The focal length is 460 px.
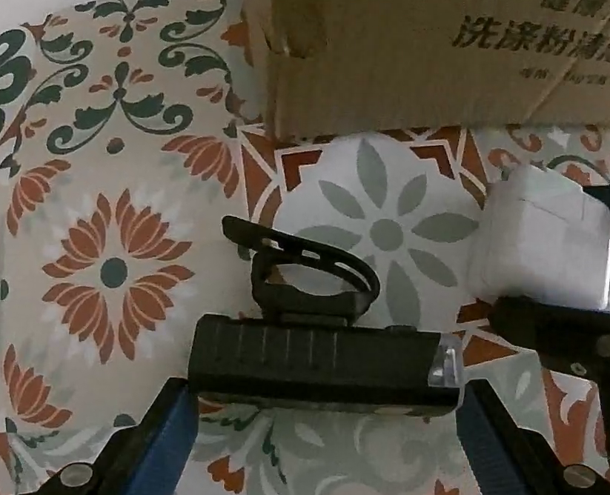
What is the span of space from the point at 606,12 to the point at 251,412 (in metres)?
0.165

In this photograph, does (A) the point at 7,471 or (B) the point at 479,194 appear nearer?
(A) the point at 7,471

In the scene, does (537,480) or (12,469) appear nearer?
(537,480)

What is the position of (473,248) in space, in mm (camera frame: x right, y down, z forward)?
(57, 0, 147)

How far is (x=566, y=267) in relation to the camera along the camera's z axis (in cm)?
12.2

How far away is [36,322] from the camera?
5.25 inches

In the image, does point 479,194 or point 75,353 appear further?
point 479,194

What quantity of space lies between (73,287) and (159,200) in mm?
42

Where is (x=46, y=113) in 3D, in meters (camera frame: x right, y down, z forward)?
(-0.108, -0.056, 0.162)

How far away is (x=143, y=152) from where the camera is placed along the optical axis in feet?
0.517

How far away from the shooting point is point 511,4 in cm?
10.3

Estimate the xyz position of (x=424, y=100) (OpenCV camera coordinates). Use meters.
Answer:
(0.040, -0.050, 0.144)

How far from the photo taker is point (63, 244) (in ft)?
0.471

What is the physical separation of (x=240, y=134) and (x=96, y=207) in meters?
0.058

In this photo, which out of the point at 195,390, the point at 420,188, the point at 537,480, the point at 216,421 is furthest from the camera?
the point at 420,188

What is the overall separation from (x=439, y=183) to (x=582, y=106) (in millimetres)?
73

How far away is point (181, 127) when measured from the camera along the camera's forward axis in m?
0.162

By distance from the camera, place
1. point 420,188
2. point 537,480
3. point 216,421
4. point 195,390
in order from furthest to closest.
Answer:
point 420,188 → point 216,421 → point 195,390 → point 537,480

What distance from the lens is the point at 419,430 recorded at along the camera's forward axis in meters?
0.131

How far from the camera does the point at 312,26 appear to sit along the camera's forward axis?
10.5 centimetres

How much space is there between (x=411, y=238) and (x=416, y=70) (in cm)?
5.7

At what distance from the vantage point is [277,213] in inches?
5.97

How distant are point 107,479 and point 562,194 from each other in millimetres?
147
